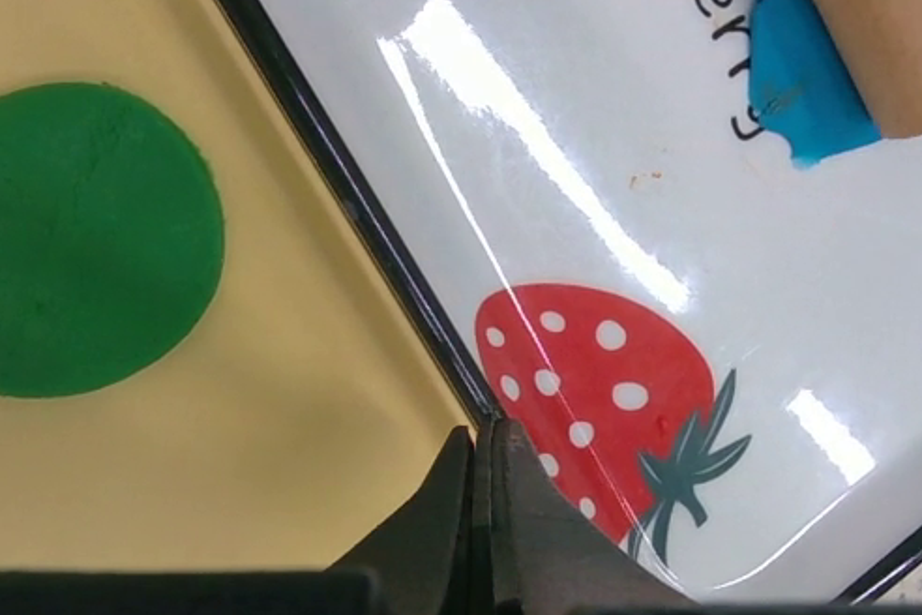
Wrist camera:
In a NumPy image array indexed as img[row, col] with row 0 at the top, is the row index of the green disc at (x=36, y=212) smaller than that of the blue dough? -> no
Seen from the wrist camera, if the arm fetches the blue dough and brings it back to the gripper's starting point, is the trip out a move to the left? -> no
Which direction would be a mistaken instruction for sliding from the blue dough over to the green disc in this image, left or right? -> right
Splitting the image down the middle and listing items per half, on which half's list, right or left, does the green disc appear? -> left
